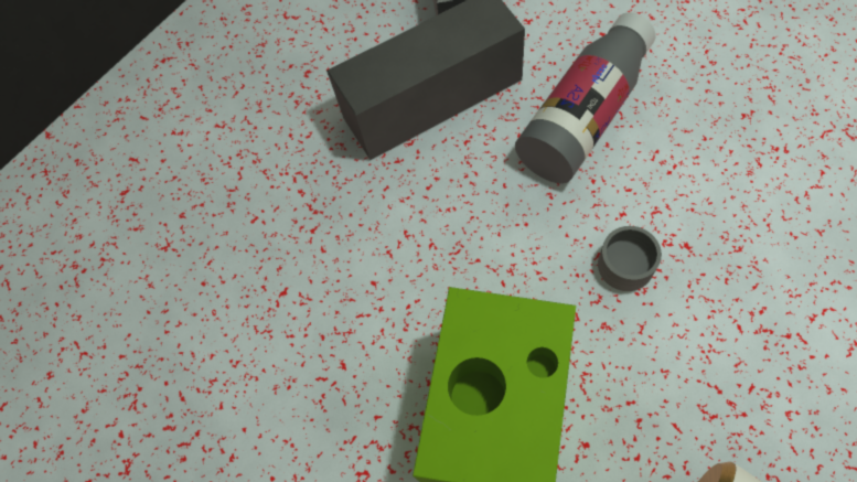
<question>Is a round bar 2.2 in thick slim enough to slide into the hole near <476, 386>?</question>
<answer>no</answer>
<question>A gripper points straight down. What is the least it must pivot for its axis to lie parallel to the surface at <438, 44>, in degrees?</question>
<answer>90 degrees</answer>
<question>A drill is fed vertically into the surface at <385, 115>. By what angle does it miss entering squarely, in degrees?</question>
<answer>90 degrees</answer>
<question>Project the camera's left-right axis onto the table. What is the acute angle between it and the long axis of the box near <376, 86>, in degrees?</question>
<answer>30 degrees</answer>
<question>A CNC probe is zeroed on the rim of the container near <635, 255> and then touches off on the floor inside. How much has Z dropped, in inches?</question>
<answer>0.6 in</answer>
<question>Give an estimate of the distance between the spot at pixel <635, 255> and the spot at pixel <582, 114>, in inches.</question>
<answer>3.7 in</answer>
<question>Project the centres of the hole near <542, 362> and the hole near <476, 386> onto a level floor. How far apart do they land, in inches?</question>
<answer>1.4 in</answer>
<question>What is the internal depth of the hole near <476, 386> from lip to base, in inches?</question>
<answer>1.2 in</answer>
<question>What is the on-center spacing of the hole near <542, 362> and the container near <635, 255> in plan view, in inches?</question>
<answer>3.9 in</answer>
